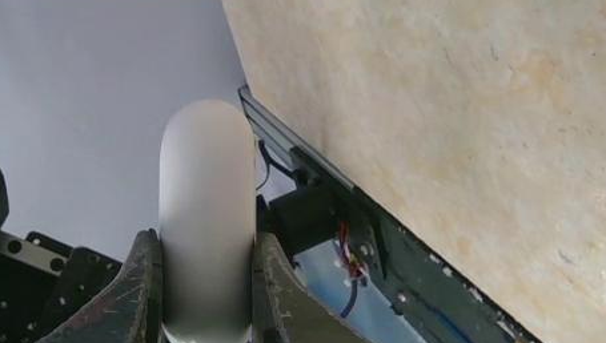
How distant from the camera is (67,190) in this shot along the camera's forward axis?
806mm

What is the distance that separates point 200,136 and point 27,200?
753 mm

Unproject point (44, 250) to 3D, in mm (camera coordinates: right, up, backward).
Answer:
(-116, -36, -247)

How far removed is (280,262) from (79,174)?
29.81 inches

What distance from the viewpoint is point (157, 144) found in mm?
836

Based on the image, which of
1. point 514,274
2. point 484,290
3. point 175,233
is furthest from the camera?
point 484,290

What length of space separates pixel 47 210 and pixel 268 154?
0.340m

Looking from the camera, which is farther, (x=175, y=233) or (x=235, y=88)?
(x=235, y=88)

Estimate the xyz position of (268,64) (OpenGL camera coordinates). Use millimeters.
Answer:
(-41, 121, -650)

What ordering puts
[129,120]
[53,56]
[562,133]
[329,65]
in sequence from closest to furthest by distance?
1. [562,133]
2. [329,65]
3. [53,56]
4. [129,120]

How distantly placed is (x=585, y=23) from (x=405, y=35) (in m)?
0.135

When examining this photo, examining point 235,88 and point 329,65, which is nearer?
point 329,65

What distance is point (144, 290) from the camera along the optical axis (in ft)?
0.320

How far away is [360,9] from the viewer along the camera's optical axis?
15.25 inches

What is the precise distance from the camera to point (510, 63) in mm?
274

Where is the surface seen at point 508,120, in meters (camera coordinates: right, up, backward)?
(0.099, 0.025, -0.294)

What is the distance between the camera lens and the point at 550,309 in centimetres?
33.2

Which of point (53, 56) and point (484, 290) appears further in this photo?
point (53, 56)

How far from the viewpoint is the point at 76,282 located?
242mm

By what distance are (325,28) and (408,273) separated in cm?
21.8

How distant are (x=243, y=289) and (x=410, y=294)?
1.293ft

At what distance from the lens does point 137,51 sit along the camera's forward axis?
0.768 metres

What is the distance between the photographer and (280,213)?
1.911 feet
